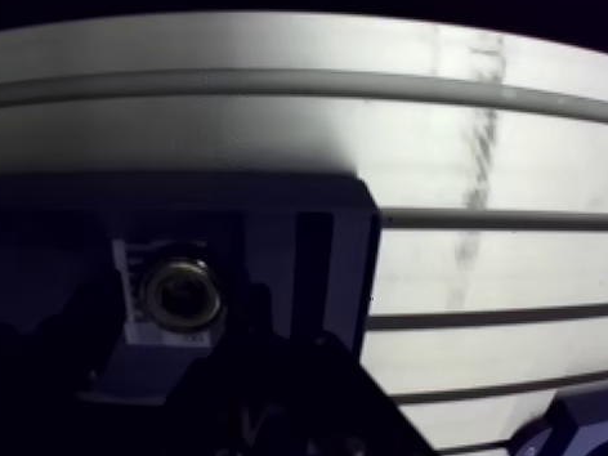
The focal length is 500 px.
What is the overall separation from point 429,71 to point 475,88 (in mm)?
22

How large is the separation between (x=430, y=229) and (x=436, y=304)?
0.037 metres

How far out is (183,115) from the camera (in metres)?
0.162

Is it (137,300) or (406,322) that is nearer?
(137,300)

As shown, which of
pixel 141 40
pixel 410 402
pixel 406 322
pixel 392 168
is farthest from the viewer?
pixel 410 402

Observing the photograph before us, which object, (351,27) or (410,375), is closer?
(351,27)

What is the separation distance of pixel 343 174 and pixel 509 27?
83 mm

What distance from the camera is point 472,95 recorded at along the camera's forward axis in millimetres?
171

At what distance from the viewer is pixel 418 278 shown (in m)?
0.200

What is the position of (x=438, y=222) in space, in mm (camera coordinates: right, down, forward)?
(53, -2, 191)

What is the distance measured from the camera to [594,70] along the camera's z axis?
0.539 ft

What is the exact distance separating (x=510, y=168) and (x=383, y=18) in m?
0.076

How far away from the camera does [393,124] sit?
17.0cm

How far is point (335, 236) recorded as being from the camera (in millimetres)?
156

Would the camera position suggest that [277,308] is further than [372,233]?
Yes

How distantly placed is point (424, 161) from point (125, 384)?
16.0cm

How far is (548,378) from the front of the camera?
9.39 inches

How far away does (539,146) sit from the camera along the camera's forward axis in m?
0.177

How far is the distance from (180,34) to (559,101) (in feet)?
0.479

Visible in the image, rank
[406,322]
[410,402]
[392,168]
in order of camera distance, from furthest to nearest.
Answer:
[410,402]
[406,322]
[392,168]

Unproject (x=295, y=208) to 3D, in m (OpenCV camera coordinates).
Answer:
(-0.003, -0.006, 0.148)

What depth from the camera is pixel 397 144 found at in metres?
0.173

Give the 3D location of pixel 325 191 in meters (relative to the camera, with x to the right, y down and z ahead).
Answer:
(0.007, -0.012, 0.161)
